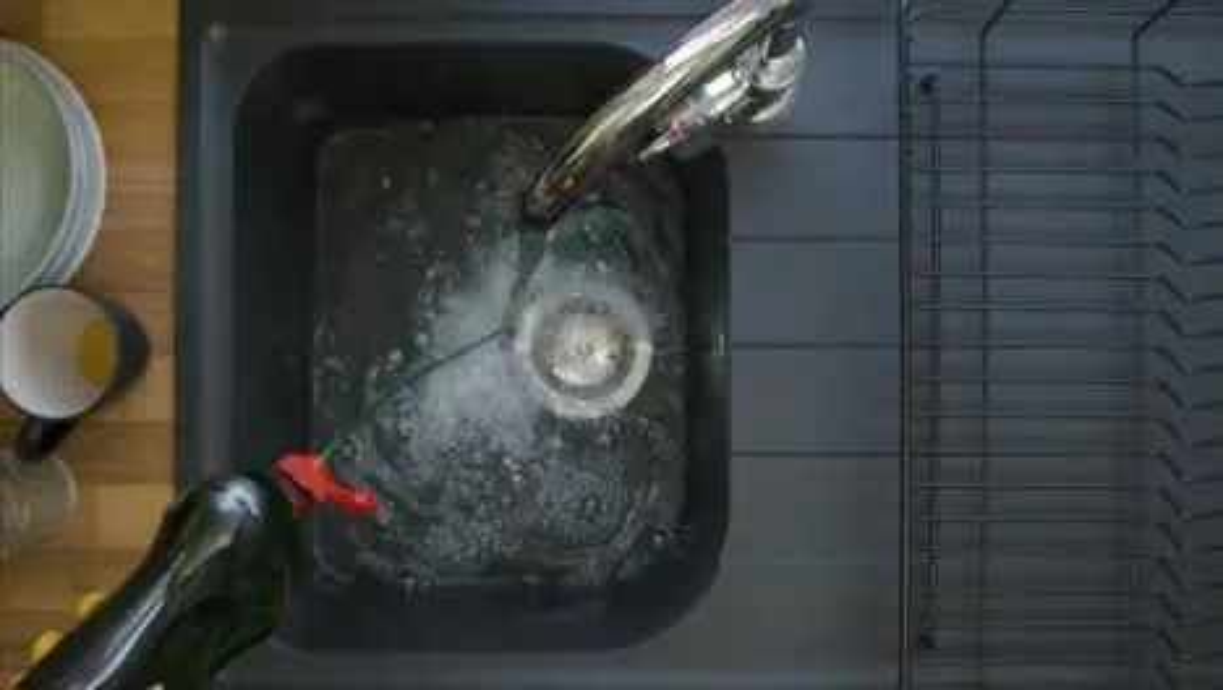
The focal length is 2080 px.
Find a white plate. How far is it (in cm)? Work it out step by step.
Location: (82, 173)
Opposite edges: (66, 77), (79, 267)
Span in pixels = √((79 − 66)² + (267 − 77)²) = 190 px
Actual span ≈ 13.0 cm
Depth = focal length × actual span ÷ span in pixels = 2080 × 13.0 ÷ 190 = 142.3 cm
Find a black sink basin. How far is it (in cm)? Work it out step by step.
Location: (288, 325)
Opposite edges: (314, 48), (576, 649)
Span in pixels = √((576 − 314)² + (649 − 48)²) = 656 px
Actual span ≈ 47.1 cm
Depth = focal length × actual span ÷ span in pixels = 2080 × 47.1 ÷ 656 = 149.3 cm
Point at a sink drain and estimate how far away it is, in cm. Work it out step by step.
Location: (584, 348)
Opposite edges: (544, 294), (625, 403)
Span in pixels = √((625 − 544)² + (403 − 294)²) = 136 px
Actual span ≈ 10.1 cm
Depth = focal length × actual span ÷ span in pixels = 2080 × 10.1 ÷ 136 = 154.5 cm
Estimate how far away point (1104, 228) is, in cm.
144.7
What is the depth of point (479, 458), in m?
1.53
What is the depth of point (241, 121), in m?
1.45
